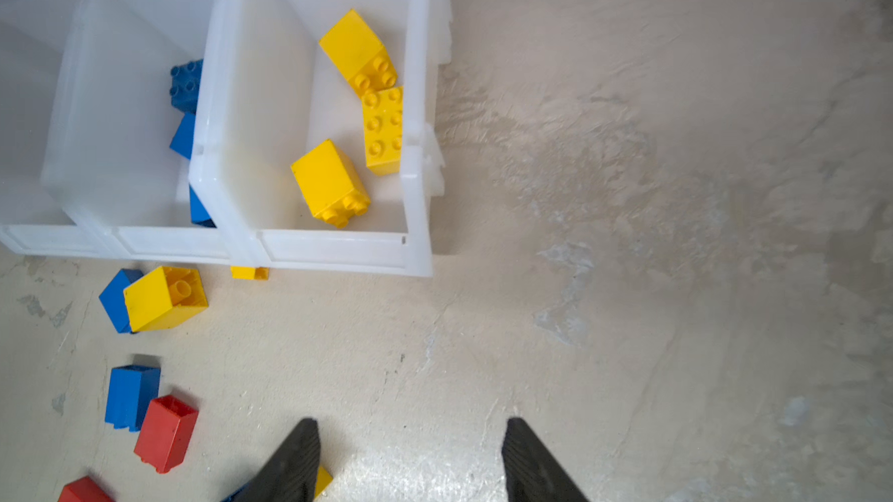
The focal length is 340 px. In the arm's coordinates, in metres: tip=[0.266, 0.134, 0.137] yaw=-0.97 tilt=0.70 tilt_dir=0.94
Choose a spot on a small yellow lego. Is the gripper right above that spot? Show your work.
Small yellow lego: at (328, 180)
Going straight down, the gripper lands at: (462, 372)
Error right in the picture ≈ -0.075 m
Error up in the picture ≈ 0.111 m
Picture right, in the arm's axes = (cos(yaw), sin(yaw)) = (cos(-0.97), sin(-0.97)) = (0.565, -0.825)
Picture up, in the arm's axes = (-sin(yaw), cos(yaw)) = (0.825, 0.565)
Move = error right · picture right + error up · picture up = -0.075 · (0.565, -0.825) + 0.111 · (0.825, 0.565) = (0.049, 0.125) m
Goal = tip + move = (0.266, 0.134) + (0.049, 0.125) = (0.315, 0.259) m
Length of the move = √(0.049² + 0.125²) = 0.134 m
Lined up (within 0.02 m)? 0.134 ≥ 0.02, so no
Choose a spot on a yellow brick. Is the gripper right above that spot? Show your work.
Yellow brick: at (352, 44)
Going straight down, the gripper lands at: (462, 372)
Error right in the picture ≈ -0.060 m
Error up in the picture ≈ 0.196 m
Picture right, in the arm's axes = (cos(yaw), sin(yaw)) = (cos(-0.97), sin(-0.97)) = (0.565, -0.825)
Picture up, in the arm's axes = (-sin(yaw), cos(yaw)) = (0.825, 0.565)
Move = error right · picture right + error up · picture up = -0.060 · (0.565, -0.825) + 0.196 · (0.825, 0.565) = (0.128, 0.160) m
Goal = tip + move = (0.266, 0.134) + (0.128, 0.160) = (0.394, 0.294) m
Length of the move = √(0.128² + 0.160²) = 0.205 m
Lined up (within 0.02 m)? 0.205 ≥ 0.02, so no
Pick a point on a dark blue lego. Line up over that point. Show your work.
Dark blue lego: at (134, 380)
Going straight down, the gripper lands at: (462, 372)
Error right in the picture ≈ -0.247 m
Error up in the picture ≈ -0.012 m
Picture right, in the arm's axes = (cos(yaw), sin(yaw)) = (cos(-0.97), sin(-0.97)) = (0.565, -0.825)
Picture up, in the arm's axes = (-sin(yaw), cos(yaw)) = (0.825, 0.565)
Move = error right · picture right + error up · picture up = -0.247 · (0.565, -0.825) + (-0.012) · (0.825, 0.565) = (-0.149, 0.197) m
Goal = tip + move = (0.266, 0.134) + (-0.149, 0.197) = (0.117, 0.331) m
Length of the move = √((-0.149)² + 0.197²) = 0.247 m
Lined up to begin with (within 0.02 m)? 0.247 ≥ 0.02, so no
